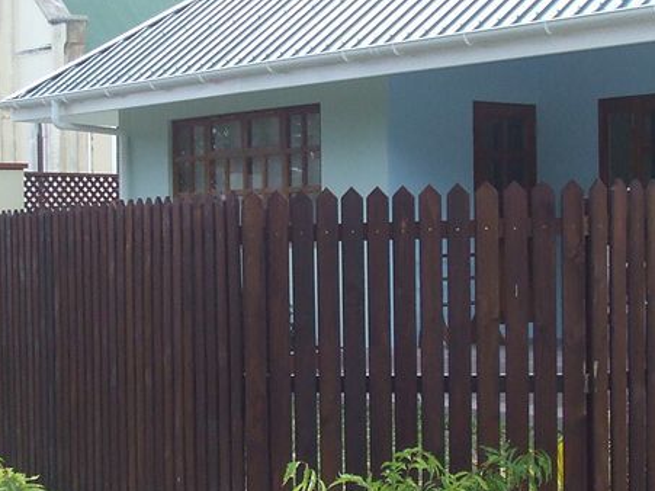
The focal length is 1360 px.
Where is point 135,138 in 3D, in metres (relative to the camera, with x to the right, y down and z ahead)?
(-1.98, -1.10, 14.00)

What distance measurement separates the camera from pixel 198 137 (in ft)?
43.8

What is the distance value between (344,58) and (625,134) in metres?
2.65

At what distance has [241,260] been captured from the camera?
6.05 meters

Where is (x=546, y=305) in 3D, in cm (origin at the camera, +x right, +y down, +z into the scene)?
(89, 25, 561)

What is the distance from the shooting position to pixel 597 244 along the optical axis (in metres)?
5.68

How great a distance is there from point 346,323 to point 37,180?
458 inches

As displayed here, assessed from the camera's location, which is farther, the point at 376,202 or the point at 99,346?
the point at 99,346

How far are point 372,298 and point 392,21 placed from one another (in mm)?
5105

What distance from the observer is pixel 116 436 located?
7.10 m

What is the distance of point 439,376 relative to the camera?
18.4 ft

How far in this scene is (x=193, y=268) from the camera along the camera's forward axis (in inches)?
251

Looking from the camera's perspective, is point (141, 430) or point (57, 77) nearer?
point (141, 430)

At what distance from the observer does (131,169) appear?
554 inches

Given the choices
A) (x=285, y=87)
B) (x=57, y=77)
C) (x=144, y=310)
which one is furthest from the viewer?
(x=57, y=77)

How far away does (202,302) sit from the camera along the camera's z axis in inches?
249

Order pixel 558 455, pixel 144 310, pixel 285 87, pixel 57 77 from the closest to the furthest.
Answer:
pixel 558 455 → pixel 144 310 → pixel 285 87 → pixel 57 77

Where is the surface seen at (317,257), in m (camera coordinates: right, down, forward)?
(-0.04, 0.05, 5.83)

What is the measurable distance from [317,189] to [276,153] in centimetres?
74

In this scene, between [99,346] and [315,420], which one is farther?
[99,346]

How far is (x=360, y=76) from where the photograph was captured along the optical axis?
10.5m

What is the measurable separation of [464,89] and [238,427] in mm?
6107

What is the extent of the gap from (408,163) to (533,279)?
5.68 meters
